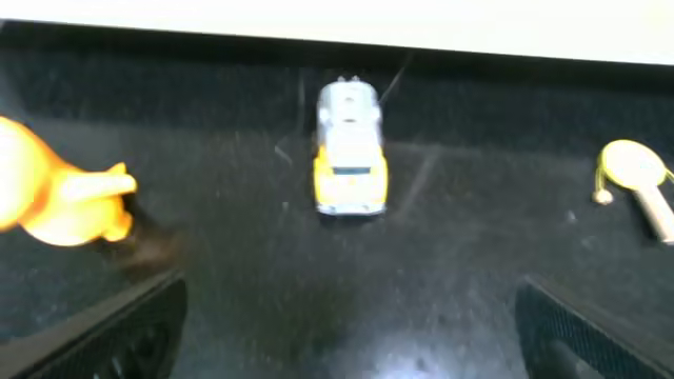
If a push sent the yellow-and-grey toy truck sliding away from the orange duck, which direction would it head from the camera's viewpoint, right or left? Right
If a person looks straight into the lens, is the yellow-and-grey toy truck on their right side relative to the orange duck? No
